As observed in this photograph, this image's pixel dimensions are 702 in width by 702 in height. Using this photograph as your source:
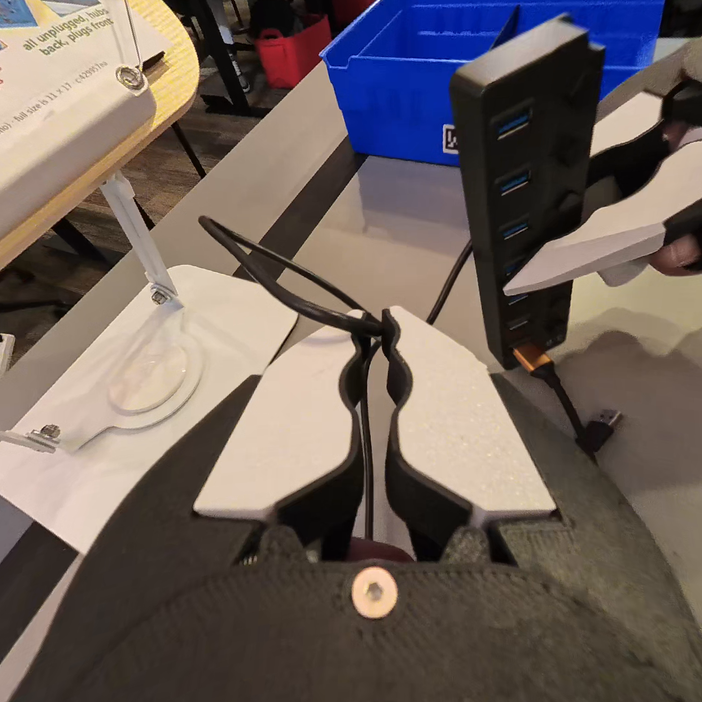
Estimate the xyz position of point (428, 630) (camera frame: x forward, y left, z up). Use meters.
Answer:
(0.046, -0.010, -0.035)

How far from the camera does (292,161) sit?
1.452 feet

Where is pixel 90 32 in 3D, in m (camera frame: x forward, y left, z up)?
(0.186, 0.128, 0.159)

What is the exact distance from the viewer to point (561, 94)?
0.11 meters

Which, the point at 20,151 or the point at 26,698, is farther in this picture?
the point at 20,151

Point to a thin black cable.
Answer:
[258,269]

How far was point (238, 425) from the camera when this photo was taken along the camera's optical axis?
82 millimetres

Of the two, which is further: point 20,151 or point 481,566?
point 20,151

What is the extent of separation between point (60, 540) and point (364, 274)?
0.29 m

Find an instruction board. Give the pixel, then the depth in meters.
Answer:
(39, 74), 0.172 meters

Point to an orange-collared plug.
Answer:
[534,360]

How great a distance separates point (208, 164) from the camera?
6.692 feet

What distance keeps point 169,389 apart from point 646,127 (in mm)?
329

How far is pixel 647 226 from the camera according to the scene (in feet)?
0.44

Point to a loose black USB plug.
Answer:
[606, 419]

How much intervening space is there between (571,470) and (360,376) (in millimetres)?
55

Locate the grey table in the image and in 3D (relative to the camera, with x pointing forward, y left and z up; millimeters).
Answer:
(692, 494), at (193, -195, -81)

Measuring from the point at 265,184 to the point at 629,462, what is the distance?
0.43 m

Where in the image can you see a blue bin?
[479,47]

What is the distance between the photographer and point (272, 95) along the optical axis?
235.0 cm

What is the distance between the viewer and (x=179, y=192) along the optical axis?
1939mm

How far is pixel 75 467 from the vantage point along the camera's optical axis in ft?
0.91

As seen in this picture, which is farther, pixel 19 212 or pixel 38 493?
pixel 38 493
